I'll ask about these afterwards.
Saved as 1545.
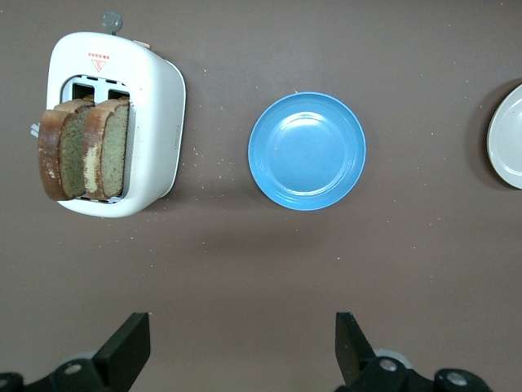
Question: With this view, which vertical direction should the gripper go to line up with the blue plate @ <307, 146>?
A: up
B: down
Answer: A

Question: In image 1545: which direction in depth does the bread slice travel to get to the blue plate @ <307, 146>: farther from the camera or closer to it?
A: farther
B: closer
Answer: A

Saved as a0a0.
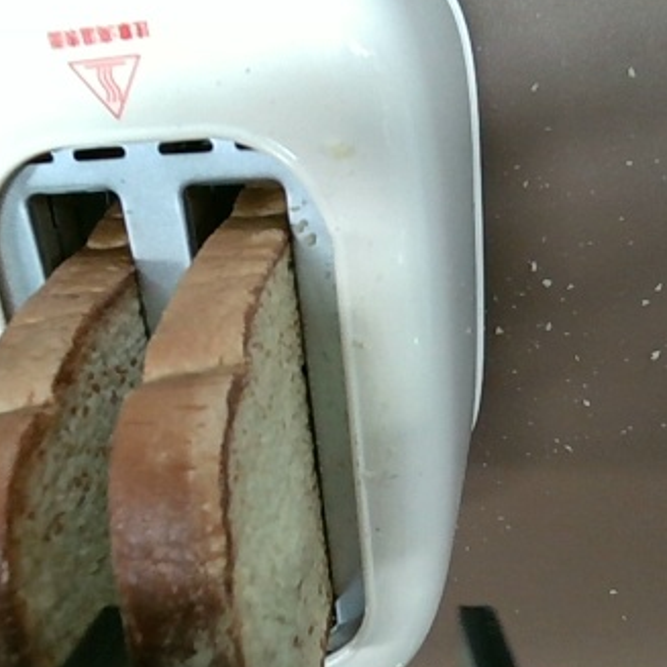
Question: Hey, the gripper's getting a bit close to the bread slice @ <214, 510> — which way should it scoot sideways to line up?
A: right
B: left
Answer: B

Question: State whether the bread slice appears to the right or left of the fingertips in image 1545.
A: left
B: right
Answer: A

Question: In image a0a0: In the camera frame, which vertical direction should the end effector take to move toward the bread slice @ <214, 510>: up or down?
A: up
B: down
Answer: A

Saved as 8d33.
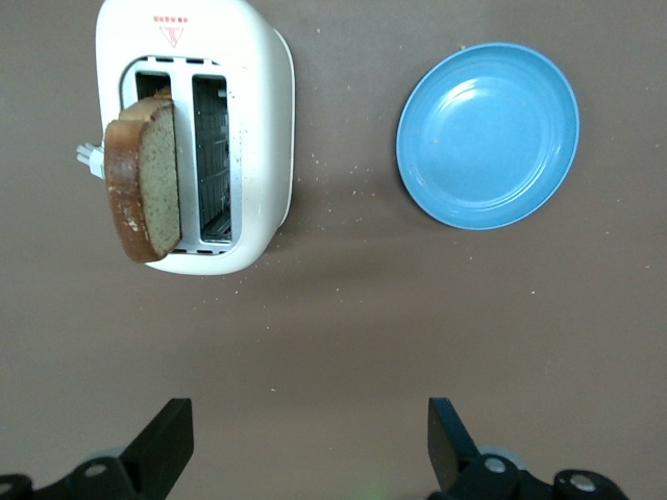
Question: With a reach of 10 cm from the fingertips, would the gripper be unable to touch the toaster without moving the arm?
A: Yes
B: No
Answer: A

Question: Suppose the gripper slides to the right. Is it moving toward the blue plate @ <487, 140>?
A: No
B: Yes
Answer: B

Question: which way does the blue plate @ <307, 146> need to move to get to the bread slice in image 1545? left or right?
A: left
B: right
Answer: A

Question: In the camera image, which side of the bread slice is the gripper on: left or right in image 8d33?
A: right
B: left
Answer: A

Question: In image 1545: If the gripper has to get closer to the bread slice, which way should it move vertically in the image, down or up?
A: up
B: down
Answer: A

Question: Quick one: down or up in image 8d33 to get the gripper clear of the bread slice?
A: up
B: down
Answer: B

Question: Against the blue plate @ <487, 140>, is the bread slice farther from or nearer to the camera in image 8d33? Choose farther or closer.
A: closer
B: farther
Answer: A

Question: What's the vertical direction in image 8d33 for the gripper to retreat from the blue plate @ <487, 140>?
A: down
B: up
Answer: A

